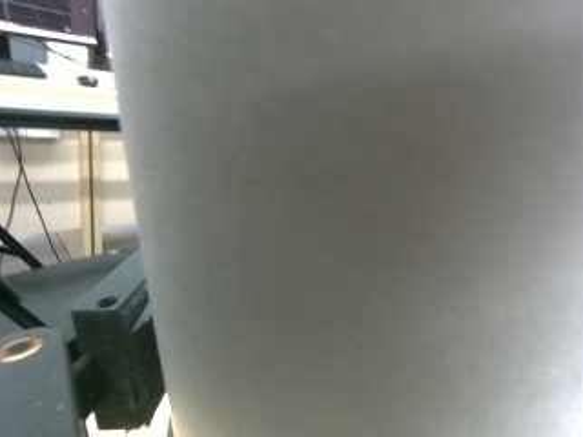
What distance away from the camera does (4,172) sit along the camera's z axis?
1.283 meters

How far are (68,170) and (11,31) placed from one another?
0.491 m

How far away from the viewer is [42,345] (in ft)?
0.246

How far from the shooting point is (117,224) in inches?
61.80

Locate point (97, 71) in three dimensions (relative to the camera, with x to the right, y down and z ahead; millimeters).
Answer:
(-742, -565, 1585)

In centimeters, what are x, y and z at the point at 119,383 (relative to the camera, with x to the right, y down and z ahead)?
(-3.3, 3.2, 7.9)

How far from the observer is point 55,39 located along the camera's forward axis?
145.4 centimetres

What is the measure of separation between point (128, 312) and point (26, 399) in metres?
0.019

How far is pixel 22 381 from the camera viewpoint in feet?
0.218

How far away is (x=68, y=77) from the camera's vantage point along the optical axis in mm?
1448

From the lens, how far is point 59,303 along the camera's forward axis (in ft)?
2.738

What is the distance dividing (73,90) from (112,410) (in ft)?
4.736

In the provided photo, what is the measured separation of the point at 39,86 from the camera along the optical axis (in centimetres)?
126.1

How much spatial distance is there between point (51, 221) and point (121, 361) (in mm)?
1560

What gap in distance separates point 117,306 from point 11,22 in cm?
171.2

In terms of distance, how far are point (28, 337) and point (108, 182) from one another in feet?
5.057

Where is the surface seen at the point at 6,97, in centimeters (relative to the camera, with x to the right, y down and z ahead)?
(-74.8, -32.0, 110.7)

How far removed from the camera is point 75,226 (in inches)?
58.21
